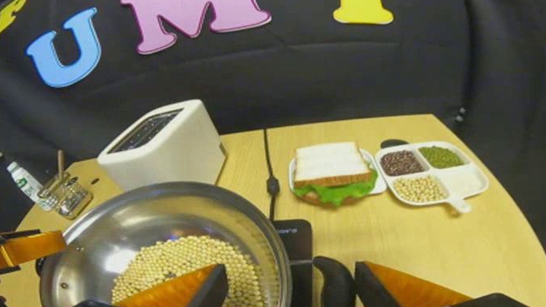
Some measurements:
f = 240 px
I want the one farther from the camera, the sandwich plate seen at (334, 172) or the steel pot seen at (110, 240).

It's the sandwich plate.

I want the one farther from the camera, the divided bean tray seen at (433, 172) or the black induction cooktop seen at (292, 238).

It's the divided bean tray.

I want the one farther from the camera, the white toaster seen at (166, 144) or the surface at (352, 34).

It's the surface at (352, 34).

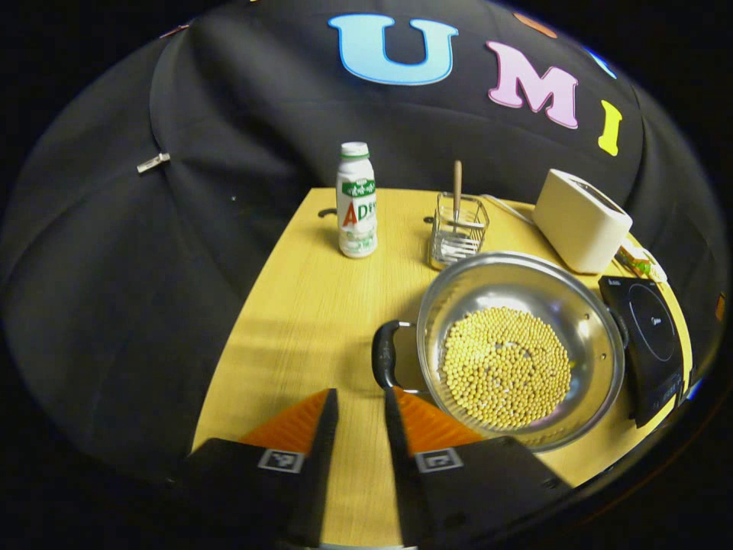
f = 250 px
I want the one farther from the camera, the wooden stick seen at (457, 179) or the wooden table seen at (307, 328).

It's the wooden stick.

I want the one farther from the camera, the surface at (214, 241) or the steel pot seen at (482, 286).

It's the surface at (214, 241).

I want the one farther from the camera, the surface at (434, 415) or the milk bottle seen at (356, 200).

It's the milk bottle seen at (356, 200).

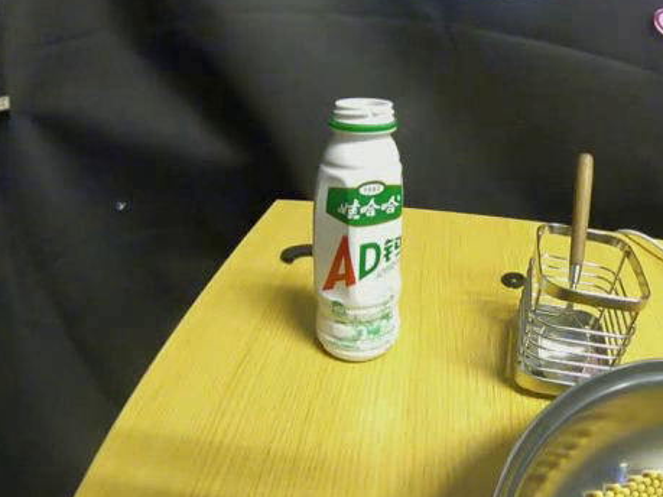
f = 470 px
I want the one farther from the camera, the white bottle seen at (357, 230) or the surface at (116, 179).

It's the surface at (116, 179).

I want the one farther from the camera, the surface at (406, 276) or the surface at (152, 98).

It's the surface at (152, 98).

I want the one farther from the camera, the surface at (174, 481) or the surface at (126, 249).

It's the surface at (126, 249).

